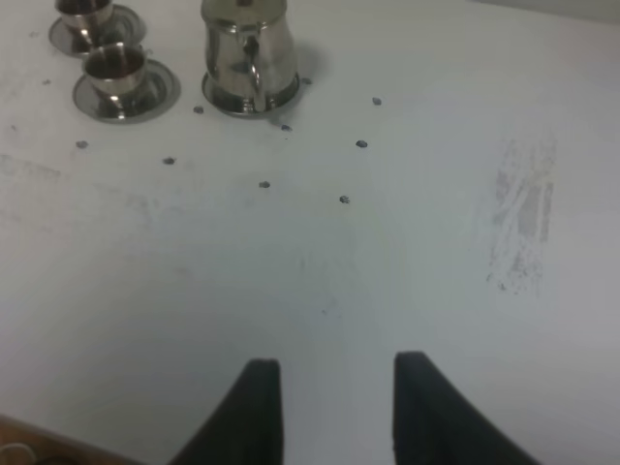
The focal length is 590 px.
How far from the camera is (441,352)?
0.41 meters

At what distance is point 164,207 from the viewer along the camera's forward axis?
1.578 ft

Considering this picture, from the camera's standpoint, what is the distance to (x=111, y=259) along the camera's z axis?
448 mm

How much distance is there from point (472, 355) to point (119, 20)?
0.50 m

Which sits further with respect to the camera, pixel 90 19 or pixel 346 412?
pixel 90 19

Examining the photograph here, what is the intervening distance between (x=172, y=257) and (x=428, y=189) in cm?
21.8

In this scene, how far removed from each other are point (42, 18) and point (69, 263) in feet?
1.11

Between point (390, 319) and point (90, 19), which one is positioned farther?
point (90, 19)

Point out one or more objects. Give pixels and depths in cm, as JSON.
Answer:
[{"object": "teacup", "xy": [113, 66], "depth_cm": 53.8}, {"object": "teapot", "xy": [247, 52], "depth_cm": 51.7}]

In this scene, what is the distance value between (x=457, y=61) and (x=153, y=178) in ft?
1.10

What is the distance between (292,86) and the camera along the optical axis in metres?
0.57

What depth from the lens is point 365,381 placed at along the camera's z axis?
39.2 cm

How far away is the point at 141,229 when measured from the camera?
46.7cm

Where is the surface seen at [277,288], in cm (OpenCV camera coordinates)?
(-2.6, 3.9, 43.5)

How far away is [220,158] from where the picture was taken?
0.52 meters

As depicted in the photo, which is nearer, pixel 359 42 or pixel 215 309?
pixel 215 309

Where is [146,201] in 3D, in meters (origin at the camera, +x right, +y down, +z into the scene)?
(-0.136, -0.028, 0.485)

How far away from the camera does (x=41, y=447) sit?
36.1cm
